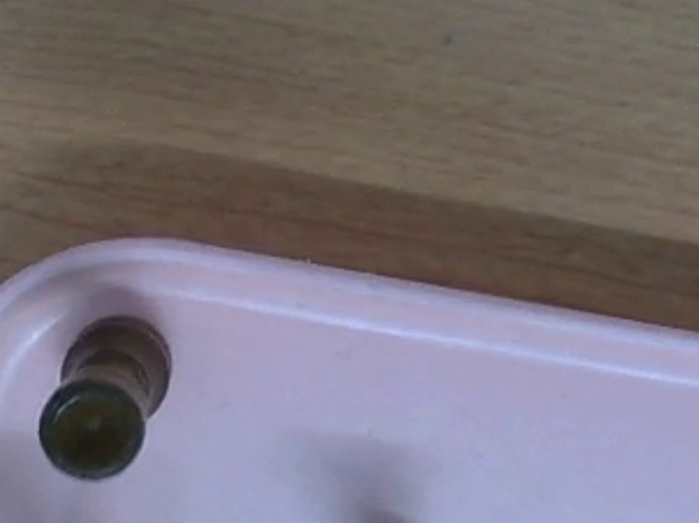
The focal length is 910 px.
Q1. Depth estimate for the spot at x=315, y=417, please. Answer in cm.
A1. Close to 14.4 centimeters.

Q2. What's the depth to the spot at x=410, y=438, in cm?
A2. I'd estimate 14.7 centimeters.

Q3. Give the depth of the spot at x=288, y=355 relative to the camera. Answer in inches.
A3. Somewhere near 5.6 inches.

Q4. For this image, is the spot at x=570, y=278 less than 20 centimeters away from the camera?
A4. Yes

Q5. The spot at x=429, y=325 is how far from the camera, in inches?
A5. The spot at x=429, y=325 sits about 5.6 inches away.

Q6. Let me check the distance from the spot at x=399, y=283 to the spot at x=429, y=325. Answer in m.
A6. About 0.011 meters.

